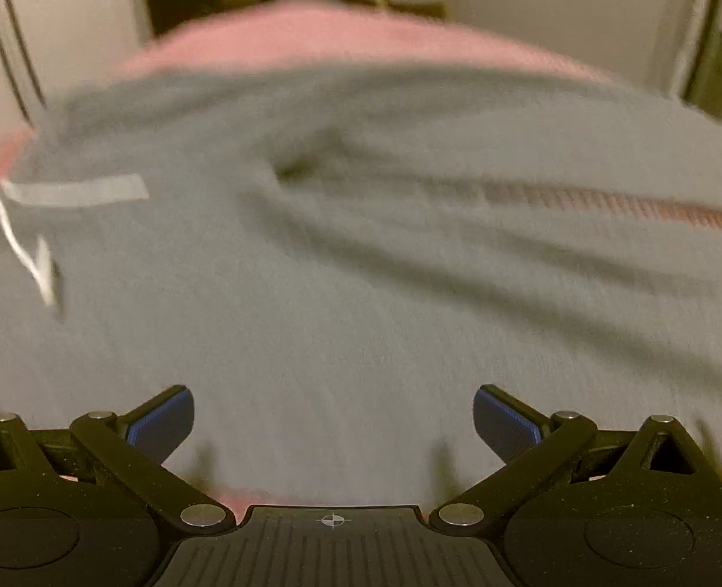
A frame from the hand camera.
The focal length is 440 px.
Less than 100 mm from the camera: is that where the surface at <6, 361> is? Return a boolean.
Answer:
False
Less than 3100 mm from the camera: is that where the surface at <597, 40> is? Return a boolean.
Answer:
True
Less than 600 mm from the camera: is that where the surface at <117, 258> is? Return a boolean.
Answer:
True
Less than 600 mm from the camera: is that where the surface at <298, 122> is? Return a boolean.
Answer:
True
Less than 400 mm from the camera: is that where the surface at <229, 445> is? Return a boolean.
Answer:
True
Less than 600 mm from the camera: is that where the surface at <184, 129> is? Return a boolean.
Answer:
True
